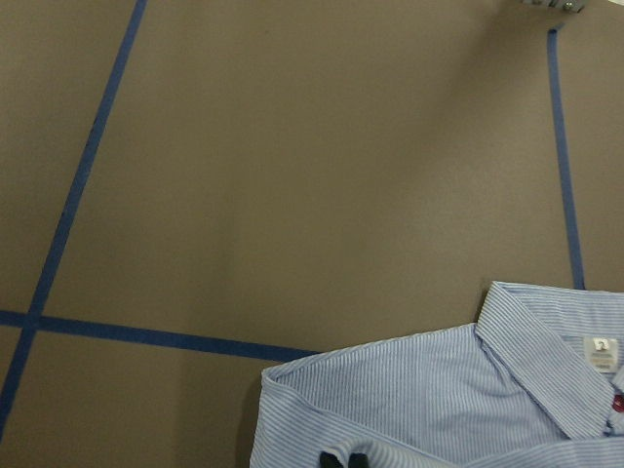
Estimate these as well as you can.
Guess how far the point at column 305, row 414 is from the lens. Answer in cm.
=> roughly 27.8 centimeters
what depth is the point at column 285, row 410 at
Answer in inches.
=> roughly 10.9 inches
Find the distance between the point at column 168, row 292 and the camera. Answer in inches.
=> roughly 12.7 inches
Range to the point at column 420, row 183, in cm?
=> roughly 37.5 centimeters
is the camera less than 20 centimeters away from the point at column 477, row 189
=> no
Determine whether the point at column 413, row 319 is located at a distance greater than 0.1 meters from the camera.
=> yes
